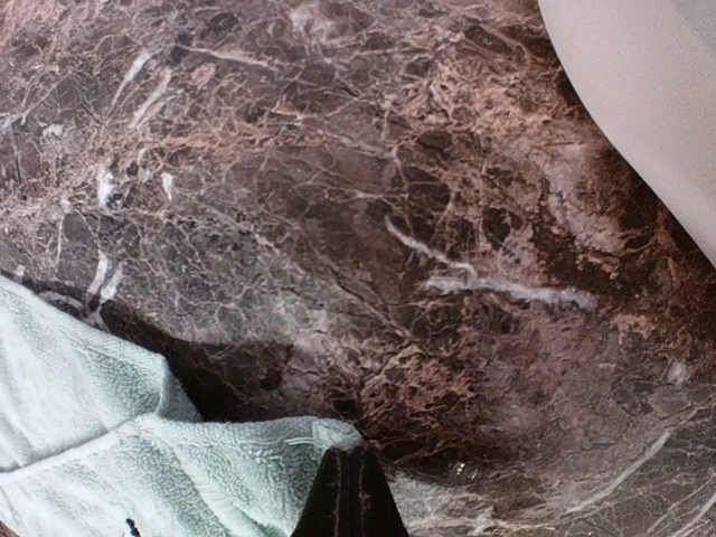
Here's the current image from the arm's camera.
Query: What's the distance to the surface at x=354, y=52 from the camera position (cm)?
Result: 9.4 cm
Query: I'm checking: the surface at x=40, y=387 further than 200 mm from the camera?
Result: no
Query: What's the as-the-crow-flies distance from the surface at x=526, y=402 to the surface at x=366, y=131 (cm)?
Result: 8.5 cm
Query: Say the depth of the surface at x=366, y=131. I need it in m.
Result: 0.096 m
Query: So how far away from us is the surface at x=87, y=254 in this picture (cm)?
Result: 12.0 cm
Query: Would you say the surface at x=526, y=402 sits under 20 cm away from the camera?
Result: yes
